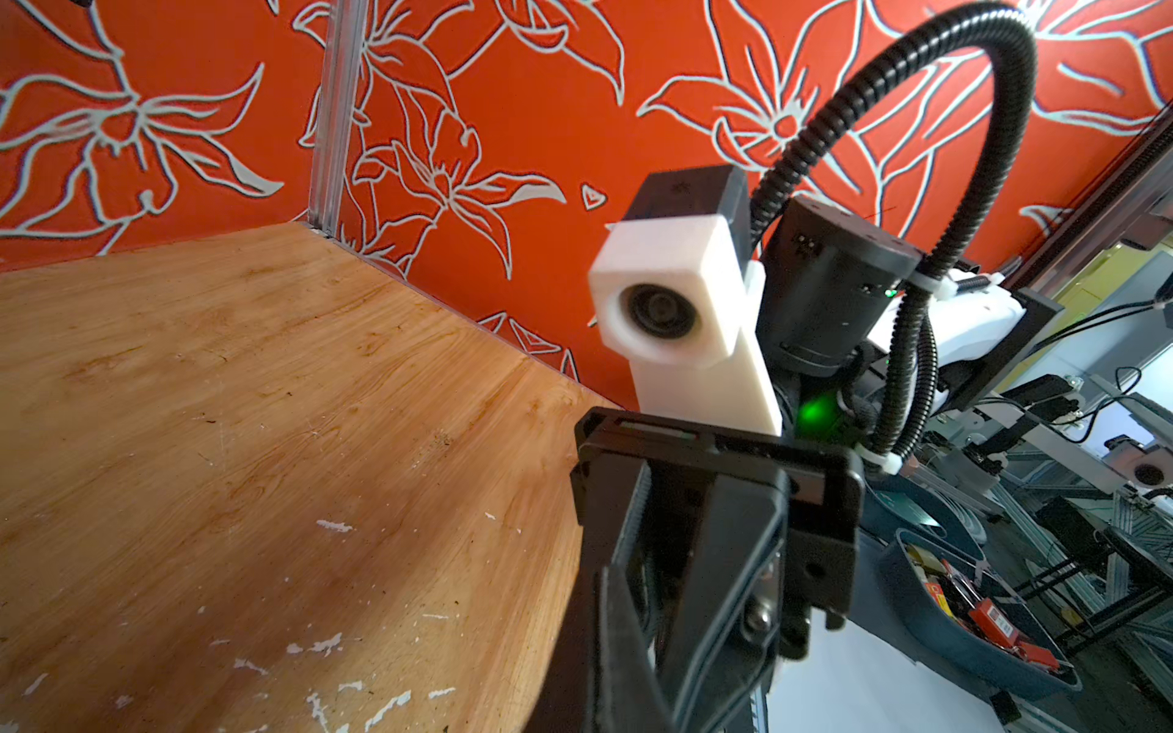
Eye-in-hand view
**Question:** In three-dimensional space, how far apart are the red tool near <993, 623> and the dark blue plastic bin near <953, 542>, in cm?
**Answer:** 24.7cm

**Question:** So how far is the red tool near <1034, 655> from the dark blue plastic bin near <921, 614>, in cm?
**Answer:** 14.6cm

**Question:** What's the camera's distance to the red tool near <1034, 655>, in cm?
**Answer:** 55.2cm

